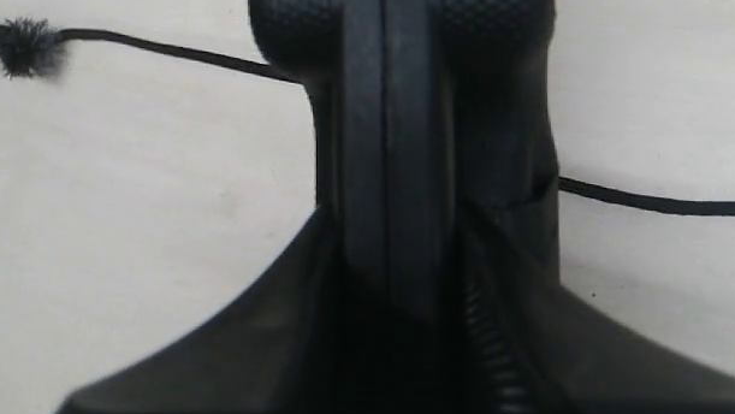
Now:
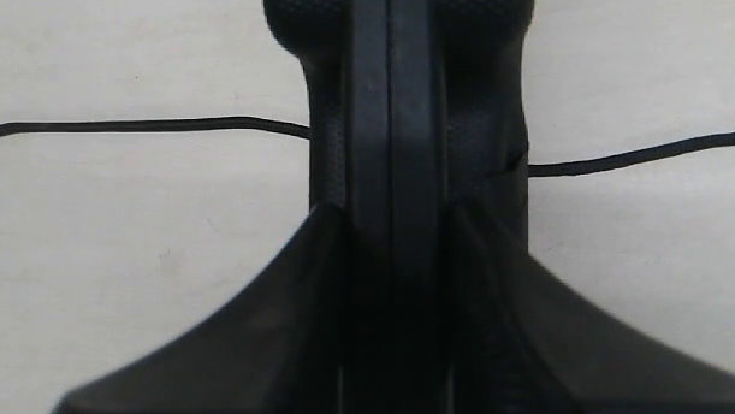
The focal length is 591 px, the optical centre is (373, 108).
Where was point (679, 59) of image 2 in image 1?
out of view
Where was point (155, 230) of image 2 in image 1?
[218, 168]
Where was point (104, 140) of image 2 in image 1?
[186, 69]
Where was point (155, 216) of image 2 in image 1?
[221, 154]
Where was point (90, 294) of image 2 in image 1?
[148, 214]
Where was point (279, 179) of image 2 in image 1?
hidden
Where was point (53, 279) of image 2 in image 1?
[117, 191]
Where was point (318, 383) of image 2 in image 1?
on the gripper
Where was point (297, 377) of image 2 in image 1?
on the gripper
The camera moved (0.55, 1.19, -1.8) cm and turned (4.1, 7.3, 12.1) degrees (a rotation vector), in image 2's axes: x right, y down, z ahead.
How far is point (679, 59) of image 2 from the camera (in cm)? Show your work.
Same point in image 1: out of view, so can't triangulate
Depth by eye ≈ 30.8 cm
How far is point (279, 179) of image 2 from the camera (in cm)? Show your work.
Same point in image 1: hidden, so can't triangulate
Depth by eye ≈ 34.8 cm
